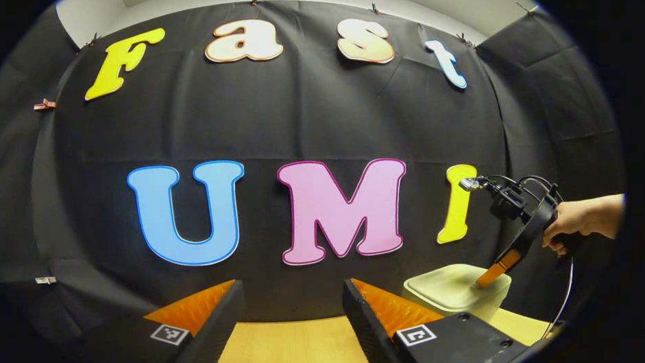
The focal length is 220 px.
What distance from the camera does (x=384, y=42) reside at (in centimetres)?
58.5

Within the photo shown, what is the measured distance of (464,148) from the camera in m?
0.63

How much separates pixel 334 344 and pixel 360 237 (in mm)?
367

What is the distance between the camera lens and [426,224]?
1.979ft

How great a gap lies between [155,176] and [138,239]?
0.21 m

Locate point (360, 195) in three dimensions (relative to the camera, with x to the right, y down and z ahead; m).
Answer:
(0.099, 0.041, 0.555)

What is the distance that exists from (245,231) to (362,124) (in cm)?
43.4

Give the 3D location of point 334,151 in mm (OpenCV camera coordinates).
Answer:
(30, -83, 542)

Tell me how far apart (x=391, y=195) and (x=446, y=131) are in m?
0.32

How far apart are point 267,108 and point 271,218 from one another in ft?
1.01

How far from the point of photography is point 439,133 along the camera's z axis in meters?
0.61

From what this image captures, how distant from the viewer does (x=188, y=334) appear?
54 mm

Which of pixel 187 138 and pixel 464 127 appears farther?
pixel 464 127

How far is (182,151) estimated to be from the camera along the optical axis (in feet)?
1.48

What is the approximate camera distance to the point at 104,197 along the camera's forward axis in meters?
0.39

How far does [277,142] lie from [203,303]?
18.12 inches

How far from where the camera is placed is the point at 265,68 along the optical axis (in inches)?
19.78

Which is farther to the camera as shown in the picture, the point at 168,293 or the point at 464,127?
the point at 464,127

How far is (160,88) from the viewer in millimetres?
431

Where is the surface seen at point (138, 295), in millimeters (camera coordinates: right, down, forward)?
(-572, 422, 425)
